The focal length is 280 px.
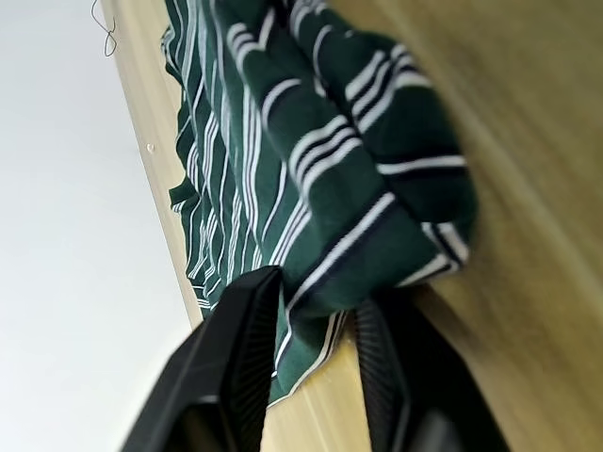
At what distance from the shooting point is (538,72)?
5.1 centimetres

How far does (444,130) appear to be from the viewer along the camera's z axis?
0.198 feet

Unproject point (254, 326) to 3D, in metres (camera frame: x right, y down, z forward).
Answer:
(-0.012, 0.019, 0.067)

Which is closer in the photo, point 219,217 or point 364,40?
point 364,40

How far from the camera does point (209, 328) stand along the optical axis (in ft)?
0.208

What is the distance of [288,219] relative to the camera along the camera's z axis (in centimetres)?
9.8

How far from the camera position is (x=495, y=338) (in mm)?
66

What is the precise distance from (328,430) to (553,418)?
0.102m

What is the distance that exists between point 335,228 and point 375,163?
0.018 m

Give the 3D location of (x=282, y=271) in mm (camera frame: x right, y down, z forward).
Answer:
(-8, 9, 94)

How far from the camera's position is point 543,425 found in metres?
0.060

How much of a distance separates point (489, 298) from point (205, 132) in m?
0.179

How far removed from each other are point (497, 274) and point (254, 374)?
5.9 centimetres

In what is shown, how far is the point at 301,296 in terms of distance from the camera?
0.087 meters

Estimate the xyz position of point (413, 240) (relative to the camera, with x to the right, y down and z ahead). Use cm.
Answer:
(2.3, -0.1, 6.3)

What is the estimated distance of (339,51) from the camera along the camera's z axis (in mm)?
72

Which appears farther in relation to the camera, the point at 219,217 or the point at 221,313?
the point at 219,217

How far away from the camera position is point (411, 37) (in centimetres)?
6.7

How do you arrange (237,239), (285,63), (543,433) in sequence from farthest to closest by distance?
(237,239) → (285,63) → (543,433)

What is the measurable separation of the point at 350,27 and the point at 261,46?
0.091 ft

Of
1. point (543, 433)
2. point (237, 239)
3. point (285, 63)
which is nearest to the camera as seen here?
point (543, 433)

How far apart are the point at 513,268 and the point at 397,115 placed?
0.041m

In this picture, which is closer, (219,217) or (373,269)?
(373,269)
